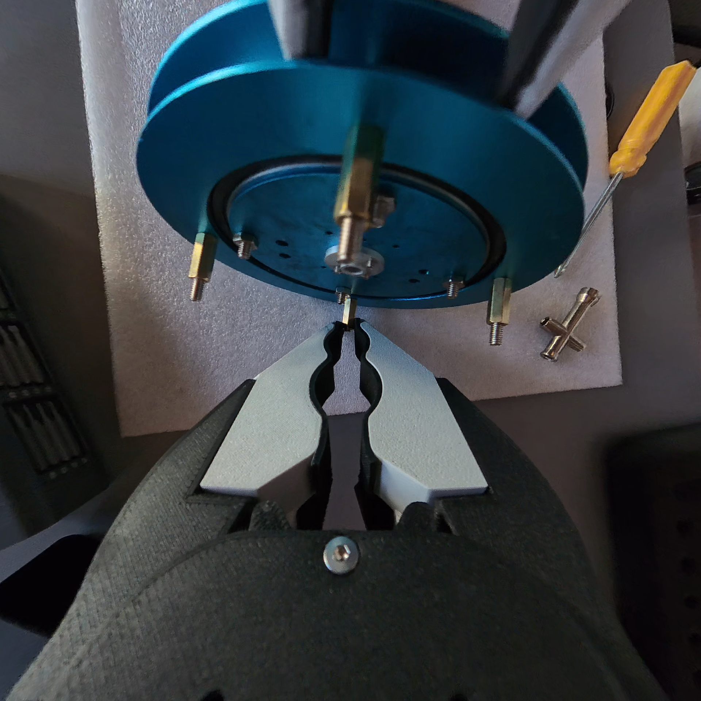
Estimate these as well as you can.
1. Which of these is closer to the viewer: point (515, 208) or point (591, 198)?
Point (515, 208)
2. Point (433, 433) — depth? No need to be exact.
~8 cm
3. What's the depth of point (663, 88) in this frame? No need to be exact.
~17 cm
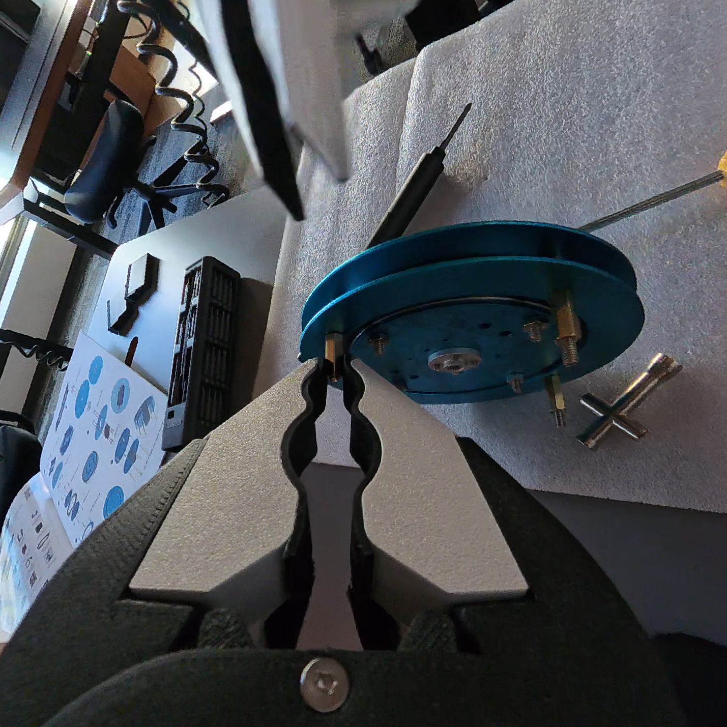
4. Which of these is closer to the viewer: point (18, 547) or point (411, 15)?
Point (18, 547)
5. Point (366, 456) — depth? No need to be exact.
~11 cm
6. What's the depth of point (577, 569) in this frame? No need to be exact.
~7 cm
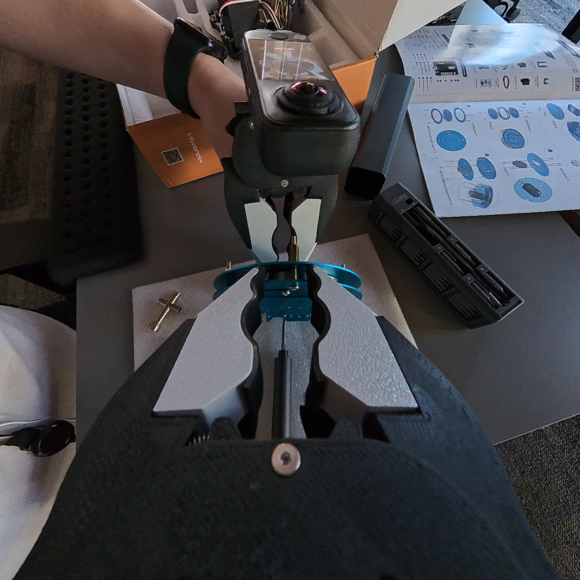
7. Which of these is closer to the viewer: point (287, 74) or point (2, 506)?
Point (287, 74)
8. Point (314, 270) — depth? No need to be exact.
~13 cm
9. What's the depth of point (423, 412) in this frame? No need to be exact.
~6 cm
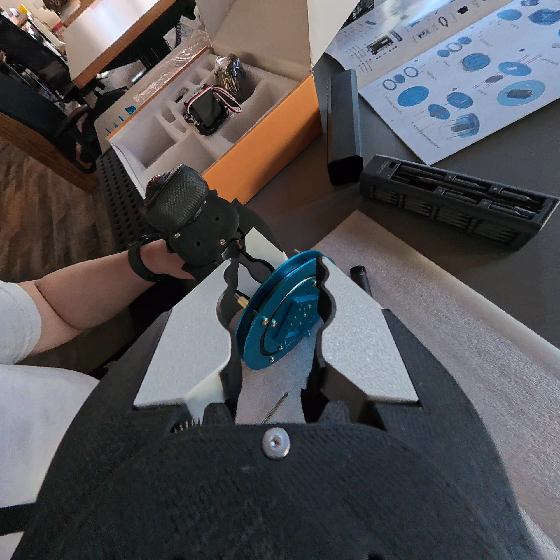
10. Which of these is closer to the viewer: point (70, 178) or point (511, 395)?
Point (511, 395)
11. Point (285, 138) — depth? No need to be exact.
~35 cm
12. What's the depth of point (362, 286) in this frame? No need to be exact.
~25 cm
